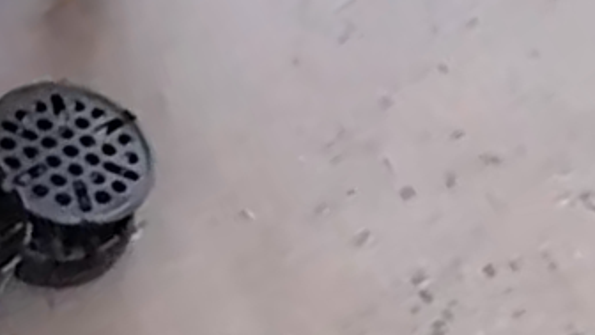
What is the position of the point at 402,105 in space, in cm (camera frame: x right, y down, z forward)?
(9.1, -5.4, 97.1)

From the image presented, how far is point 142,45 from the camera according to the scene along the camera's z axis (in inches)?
39.94

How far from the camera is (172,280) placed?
2.788ft

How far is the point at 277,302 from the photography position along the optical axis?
2.763 ft

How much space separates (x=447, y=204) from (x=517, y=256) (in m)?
0.07

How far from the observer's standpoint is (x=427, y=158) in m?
0.94

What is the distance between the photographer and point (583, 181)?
93.3 centimetres

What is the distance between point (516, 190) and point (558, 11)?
0.21 m

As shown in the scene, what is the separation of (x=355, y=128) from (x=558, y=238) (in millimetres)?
189

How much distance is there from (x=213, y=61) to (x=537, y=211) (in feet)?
1.04

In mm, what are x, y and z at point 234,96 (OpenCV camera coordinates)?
(-57, -64, 997)

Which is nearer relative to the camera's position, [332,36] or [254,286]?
[254,286]

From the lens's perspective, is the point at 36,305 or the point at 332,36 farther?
the point at 332,36

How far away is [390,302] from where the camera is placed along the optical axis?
85.0cm

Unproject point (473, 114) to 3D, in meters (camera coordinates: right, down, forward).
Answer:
(0.152, -0.046, 0.975)

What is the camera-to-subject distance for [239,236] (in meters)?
0.87

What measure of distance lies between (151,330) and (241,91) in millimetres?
267

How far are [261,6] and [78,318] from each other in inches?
13.78

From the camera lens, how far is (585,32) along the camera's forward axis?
1.03 metres

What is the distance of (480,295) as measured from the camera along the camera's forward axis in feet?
2.82

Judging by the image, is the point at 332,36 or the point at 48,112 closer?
the point at 48,112
